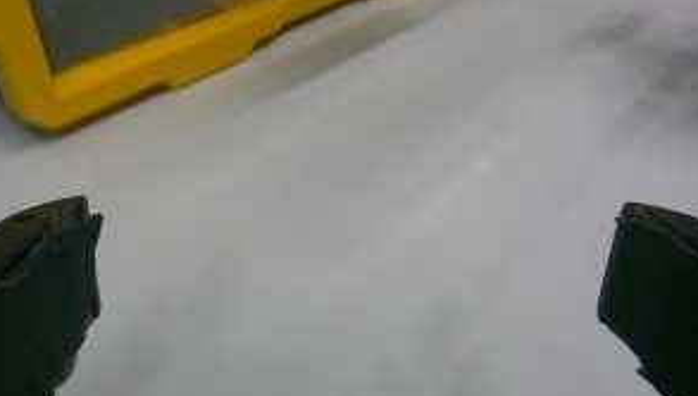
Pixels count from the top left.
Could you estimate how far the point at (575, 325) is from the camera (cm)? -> about 20 centimeters
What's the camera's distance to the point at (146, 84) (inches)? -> about 10 inches
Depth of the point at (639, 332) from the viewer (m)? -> about 0.09 meters
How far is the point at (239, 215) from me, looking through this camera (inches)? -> about 8 inches
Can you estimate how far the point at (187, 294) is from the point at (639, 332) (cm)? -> about 14 centimeters
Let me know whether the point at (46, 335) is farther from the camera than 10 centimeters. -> no
